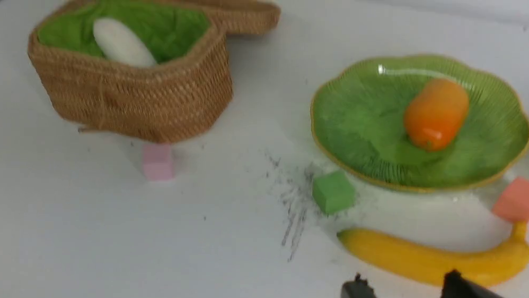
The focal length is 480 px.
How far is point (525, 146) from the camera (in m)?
0.532
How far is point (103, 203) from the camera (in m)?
0.607
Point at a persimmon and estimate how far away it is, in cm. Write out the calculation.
Pixel: (435, 113)
Opposite edges: (415, 145), (457, 83)
Apparent size = sqrt((457 - 415)**2 + (145 - 83)**2) = 75 px
Actual size ~ 9.3 cm
Distance = focal length * actual size / apparent size = 480 * 9.3 / 75 = 59.5 cm
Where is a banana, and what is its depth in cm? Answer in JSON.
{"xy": [421, 263], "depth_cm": 46.6}
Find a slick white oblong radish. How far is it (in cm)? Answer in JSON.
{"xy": [124, 49], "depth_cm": 63.4}
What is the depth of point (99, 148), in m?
0.674
